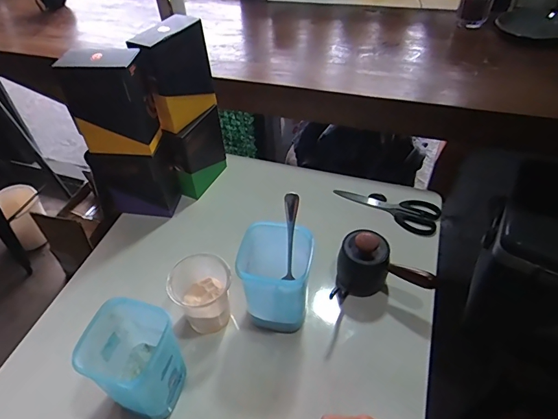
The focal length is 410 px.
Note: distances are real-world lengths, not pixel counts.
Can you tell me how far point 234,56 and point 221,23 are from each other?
185 millimetres

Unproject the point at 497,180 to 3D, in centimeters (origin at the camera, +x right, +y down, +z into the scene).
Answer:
(54.9, -7.5, 107.0)

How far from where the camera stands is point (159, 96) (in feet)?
2.100

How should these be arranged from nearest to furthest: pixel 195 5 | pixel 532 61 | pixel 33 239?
pixel 532 61
pixel 195 5
pixel 33 239

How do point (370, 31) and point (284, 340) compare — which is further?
point (370, 31)

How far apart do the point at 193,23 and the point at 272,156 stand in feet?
2.828

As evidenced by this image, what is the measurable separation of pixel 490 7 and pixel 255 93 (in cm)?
50.6

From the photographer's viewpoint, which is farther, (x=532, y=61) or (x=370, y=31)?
(x=370, y=31)

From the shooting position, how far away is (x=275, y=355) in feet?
1.935

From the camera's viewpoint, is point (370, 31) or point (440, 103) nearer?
point (440, 103)

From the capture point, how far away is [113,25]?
100.4 centimetres

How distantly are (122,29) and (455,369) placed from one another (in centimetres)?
122.6

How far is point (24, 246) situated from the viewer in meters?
1.679

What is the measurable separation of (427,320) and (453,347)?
0.555m

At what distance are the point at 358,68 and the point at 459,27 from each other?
0.818 feet

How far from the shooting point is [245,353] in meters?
0.586

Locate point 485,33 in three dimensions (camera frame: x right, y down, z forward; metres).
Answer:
(0.413, -0.357, 0.838)

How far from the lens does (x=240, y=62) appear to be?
2.798 feet

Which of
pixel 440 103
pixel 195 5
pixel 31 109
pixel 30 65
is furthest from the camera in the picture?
pixel 31 109

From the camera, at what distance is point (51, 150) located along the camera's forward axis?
2.153 meters

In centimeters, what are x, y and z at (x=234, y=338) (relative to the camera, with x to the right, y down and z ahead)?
(-6.7, 18.5, 59.4)

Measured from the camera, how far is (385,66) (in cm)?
79.5

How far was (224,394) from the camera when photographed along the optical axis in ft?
1.789
